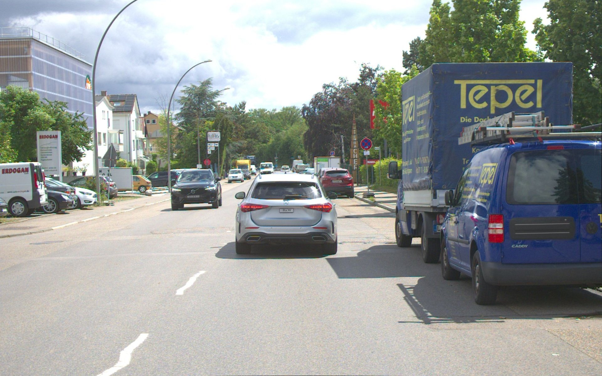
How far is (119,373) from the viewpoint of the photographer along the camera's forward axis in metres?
8.13

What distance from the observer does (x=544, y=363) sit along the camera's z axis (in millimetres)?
8449

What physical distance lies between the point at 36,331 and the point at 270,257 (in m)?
8.65

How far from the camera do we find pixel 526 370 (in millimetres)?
8232

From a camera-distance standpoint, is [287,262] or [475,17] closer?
[287,262]

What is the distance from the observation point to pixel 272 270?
1616cm

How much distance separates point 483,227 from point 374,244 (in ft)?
34.4

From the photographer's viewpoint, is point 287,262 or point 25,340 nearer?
point 25,340

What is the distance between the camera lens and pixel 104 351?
9123mm

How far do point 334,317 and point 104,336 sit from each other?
2.52 m

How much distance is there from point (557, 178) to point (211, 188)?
3322 cm

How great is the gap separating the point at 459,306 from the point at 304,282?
3.18 meters

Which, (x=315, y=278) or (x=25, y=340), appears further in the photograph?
(x=315, y=278)

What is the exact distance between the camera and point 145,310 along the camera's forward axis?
1175 centimetres

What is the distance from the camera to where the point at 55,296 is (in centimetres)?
1342

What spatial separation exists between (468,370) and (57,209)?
34.9 m

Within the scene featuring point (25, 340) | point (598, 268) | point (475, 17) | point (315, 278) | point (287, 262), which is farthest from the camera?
point (475, 17)

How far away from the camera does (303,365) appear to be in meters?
8.38

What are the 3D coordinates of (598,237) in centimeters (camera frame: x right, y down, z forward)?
(311, 55, 1117)

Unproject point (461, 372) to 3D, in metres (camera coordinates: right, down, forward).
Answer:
(1.25, 1.44, 8.26)

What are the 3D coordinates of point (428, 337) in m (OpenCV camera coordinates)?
(1.19, 1.40, 9.88)

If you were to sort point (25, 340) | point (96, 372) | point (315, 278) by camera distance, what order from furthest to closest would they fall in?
point (315, 278), point (25, 340), point (96, 372)

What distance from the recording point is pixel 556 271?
11.2 m
